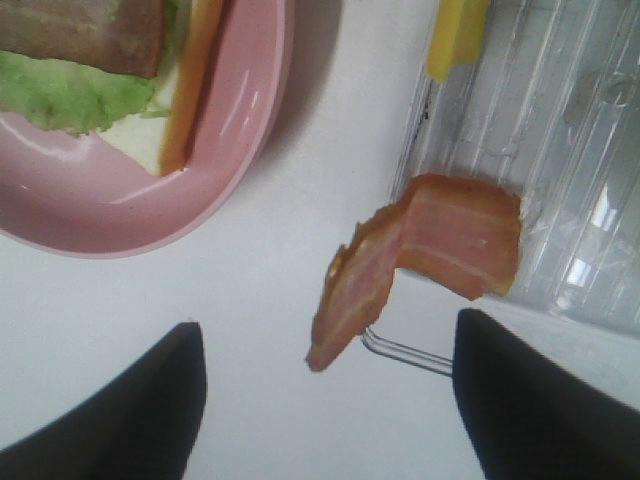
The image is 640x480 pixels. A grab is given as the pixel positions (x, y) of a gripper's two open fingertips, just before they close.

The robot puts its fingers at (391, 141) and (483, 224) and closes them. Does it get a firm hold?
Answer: No

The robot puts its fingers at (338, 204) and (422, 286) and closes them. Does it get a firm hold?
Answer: Yes

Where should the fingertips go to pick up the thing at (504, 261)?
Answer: [[348, 374], [426, 148]]

